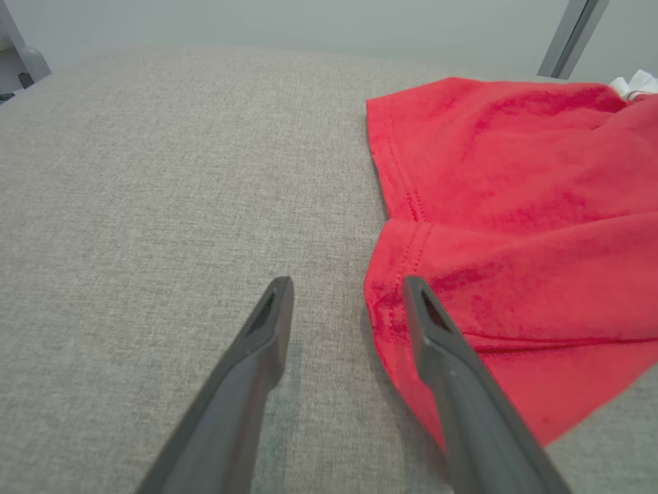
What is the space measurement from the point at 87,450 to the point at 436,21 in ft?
2.222

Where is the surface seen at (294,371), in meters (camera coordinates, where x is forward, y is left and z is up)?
(0.123, 0.013, -0.046)

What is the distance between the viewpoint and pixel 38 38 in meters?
0.654

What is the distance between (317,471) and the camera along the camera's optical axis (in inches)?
4.12

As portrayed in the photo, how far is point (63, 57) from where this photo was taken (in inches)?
26.56

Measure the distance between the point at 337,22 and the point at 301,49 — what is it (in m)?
0.076

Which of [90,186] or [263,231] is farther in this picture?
[90,186]

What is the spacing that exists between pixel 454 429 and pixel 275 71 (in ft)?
0.992

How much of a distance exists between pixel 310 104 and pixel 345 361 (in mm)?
192

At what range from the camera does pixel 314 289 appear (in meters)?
0.144

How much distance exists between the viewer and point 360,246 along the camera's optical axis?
158 mm

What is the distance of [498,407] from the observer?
63 millimetres

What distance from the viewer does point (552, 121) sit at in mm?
219

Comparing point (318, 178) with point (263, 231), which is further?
point (318, 178)

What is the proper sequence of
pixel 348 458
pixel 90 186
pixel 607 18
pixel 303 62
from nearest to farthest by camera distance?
1. pixel 348 458
2. pixel 90 186
3. pixel 303 62
4. pixel 607 18

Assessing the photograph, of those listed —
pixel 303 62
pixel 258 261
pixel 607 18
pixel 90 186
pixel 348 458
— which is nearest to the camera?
pixel 348 458

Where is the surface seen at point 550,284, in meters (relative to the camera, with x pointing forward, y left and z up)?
(0.127, -0.088, -0.015)

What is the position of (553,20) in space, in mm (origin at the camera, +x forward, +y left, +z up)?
(533, -371, 378)

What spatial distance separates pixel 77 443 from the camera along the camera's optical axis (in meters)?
0.110

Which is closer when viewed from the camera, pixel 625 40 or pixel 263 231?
pixel 263 231

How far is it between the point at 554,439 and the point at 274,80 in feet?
0.957

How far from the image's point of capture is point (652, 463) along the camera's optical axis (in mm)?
102

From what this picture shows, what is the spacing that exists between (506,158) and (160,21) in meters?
0.668
